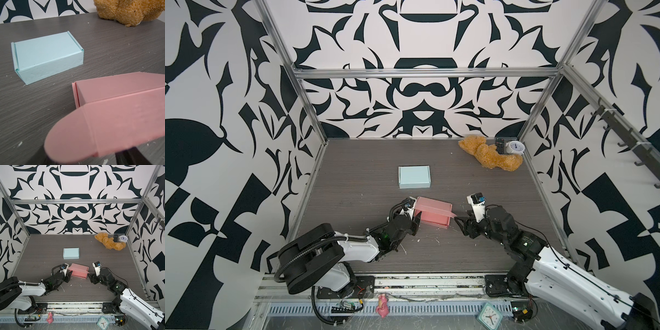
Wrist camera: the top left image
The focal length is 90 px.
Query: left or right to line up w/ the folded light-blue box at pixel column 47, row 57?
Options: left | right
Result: left
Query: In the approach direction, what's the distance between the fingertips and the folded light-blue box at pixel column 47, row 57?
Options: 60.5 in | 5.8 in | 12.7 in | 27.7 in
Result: 5.8 in
